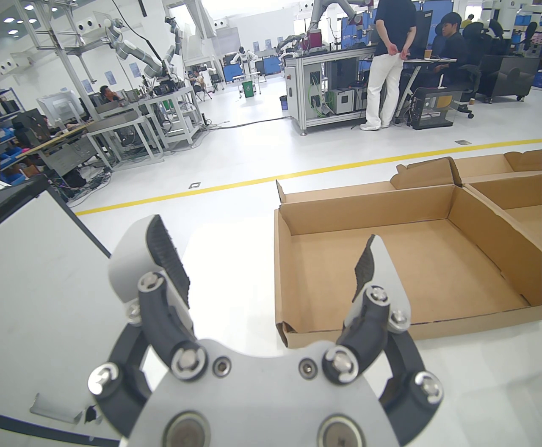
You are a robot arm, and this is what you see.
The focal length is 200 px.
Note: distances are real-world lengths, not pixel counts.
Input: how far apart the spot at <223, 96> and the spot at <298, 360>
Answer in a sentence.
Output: The segment joining the spot at <223, 96> and the spot at <298, 360> has a length of 6.75 metres.
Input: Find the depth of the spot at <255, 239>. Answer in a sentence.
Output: The range from the camera to the spot at <255, 239> is 0.42 metres.
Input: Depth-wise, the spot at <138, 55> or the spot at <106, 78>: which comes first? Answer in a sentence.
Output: From the camera's viewpoint, the closer of the spot at <138, 55> and the spot at <106, 78> is the spot at <138, 55>.
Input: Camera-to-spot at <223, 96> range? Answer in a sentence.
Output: The distance between the lens and the spot at <223, 96> is 5.59 metres.
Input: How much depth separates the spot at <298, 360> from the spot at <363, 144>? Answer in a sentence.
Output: Subtracting the depth of the spot at <298, 360> from that of the spot at <363, 144> gives 2.30 metres.
